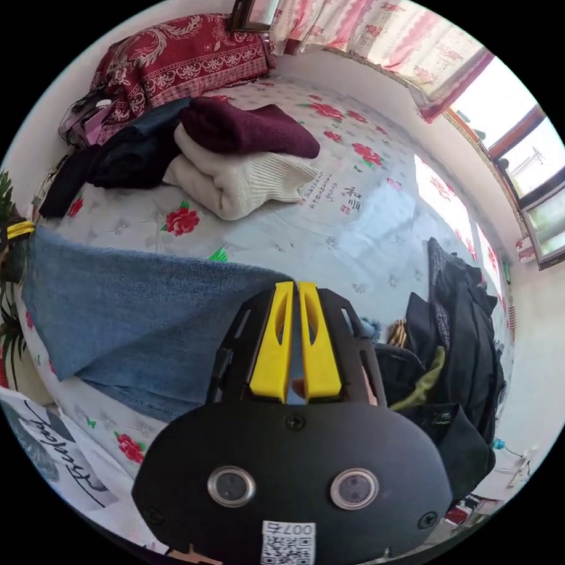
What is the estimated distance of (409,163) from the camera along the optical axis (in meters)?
0.647

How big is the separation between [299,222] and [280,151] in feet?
0.552

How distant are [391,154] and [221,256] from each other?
36.85 inches

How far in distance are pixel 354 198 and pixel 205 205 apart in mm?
414

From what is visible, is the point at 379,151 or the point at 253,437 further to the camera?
the point at 379,151

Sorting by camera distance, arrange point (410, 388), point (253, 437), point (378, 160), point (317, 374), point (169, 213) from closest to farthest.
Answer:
point (253, 437), point (317, 374), point (410, 388), point (169, 213), point (378, 160)

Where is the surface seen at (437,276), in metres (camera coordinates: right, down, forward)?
(0.498, -0.026, 0.427)

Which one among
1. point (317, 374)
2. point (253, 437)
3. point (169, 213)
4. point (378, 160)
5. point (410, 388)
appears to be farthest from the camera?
point (378, 160)

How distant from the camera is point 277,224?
1.267 feet

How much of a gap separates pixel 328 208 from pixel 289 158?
16.9cm

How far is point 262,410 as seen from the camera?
0.047 metres

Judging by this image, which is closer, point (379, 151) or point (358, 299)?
point (358, 299)

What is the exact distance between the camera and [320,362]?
6.6 cm

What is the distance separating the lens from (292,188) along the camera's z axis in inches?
15.23

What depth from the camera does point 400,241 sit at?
0.451 metres

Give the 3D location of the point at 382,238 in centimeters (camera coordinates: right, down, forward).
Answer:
(28.5, -12.8, 43.8)

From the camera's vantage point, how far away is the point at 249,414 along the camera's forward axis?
0.045m

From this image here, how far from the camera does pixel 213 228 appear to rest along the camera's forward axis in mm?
357

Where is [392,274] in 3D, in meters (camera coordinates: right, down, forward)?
(0.294, -0.023, 0.409)

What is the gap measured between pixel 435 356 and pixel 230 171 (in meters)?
0.602

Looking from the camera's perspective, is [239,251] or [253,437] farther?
[239,251]

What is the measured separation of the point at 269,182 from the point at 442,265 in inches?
23.99

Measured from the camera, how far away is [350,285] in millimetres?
376
